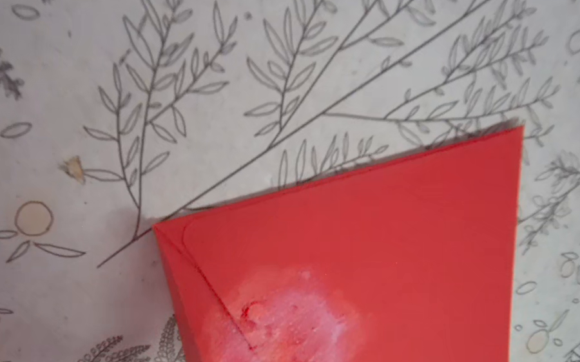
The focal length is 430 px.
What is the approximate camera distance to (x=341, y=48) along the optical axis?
0.116 m

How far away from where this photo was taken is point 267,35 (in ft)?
0.357

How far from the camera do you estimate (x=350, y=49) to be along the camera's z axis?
0.385ft

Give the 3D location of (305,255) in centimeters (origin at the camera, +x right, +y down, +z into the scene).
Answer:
(0.4, 2.0, 11.9)

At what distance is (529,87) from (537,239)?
0.045 metres

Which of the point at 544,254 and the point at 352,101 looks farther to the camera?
the point at 544,254

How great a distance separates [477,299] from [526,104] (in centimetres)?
5.5

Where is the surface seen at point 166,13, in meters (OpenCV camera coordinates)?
(-0.028, -0.033, 0.100)

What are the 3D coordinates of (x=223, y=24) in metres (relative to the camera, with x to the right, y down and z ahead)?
(-0.016, -0.032, 0.105)

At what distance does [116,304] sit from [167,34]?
6.1cm

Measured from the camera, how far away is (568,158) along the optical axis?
0.150 metres

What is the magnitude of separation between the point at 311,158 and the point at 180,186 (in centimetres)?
3.5

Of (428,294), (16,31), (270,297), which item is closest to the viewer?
(16,31)

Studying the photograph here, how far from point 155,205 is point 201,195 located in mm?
12

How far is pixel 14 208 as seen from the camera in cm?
9.1

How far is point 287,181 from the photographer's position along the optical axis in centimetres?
11.6

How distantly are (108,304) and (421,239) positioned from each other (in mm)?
90

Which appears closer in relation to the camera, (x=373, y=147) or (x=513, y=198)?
(x=373, y=147)

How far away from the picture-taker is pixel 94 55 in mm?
95

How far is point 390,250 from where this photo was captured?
0.425 ft

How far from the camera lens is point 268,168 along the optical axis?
11.3cm

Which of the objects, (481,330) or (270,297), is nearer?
(270,297)

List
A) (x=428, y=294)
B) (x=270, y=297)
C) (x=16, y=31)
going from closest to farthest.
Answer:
(x=16, y=31) < (x=270, y=297) < (x=428, y=294)
